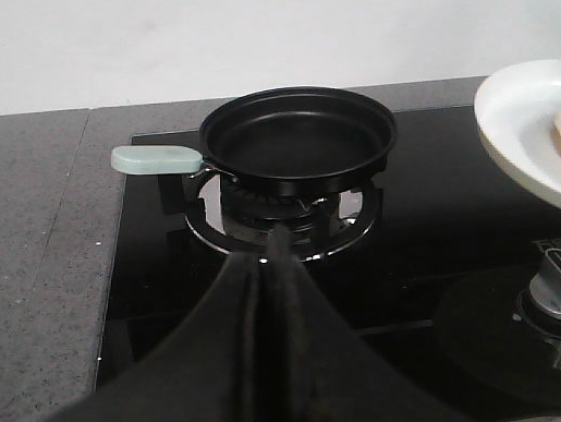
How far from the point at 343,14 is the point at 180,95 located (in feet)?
0.787

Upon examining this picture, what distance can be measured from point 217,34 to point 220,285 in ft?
2.017

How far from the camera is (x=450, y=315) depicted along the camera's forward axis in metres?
0.387

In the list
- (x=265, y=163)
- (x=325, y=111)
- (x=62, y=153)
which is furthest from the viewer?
(x=62, y=153)

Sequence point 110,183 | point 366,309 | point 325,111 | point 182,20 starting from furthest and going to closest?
1. point 182,20
2. point 110,183
3. point 325,111
4. point 366,309

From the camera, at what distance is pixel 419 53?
2.399 feet

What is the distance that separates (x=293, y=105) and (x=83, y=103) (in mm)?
328

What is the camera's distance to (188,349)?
79 millimetres

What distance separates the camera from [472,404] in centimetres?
33.2

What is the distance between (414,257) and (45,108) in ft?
1.682

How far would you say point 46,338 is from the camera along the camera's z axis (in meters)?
0.379

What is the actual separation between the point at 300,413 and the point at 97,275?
391 mm

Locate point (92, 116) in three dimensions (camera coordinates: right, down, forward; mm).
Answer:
(-242, -122, 676)

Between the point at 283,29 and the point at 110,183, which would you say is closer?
the point at 110,183

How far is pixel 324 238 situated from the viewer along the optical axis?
0.441 meters

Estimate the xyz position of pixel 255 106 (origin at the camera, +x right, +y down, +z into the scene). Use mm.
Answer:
(-24, -100, 505)

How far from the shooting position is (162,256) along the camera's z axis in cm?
44.4

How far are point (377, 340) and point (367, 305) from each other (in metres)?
0.032

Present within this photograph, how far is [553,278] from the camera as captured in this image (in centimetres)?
37.2

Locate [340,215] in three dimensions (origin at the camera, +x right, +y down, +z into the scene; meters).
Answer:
(0.052, 0.004, 0.469)

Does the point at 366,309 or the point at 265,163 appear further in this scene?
the point at 265,163

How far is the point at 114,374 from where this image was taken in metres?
0.350

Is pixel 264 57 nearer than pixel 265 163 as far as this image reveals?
No
